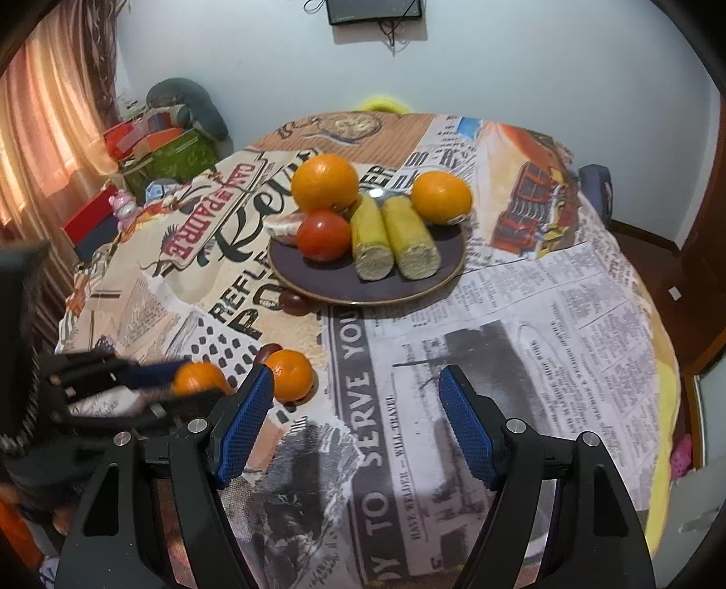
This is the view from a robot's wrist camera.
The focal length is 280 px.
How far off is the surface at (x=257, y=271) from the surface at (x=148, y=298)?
approximately 130 millimetres
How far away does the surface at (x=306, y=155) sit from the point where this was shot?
approximately 417 millimetres
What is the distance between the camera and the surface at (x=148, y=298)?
approximately 243 millimetres
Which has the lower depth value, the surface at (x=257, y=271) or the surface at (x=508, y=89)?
the surface at (x=257, y=271)
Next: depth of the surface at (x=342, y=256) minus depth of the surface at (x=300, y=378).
approximately 98 millimetres
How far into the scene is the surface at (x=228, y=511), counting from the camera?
approximately 119 millimetres
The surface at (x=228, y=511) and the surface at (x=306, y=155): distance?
approximately 471 millimetres
